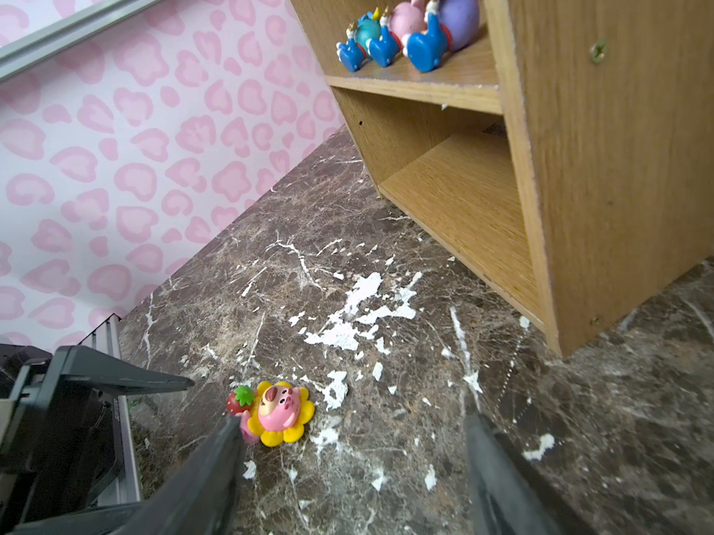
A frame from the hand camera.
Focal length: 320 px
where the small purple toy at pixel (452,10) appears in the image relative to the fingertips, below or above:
Above.
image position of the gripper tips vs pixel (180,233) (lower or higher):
Lower.
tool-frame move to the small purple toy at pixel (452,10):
Right 5 cm, up 12 cm, forward 14 cm.
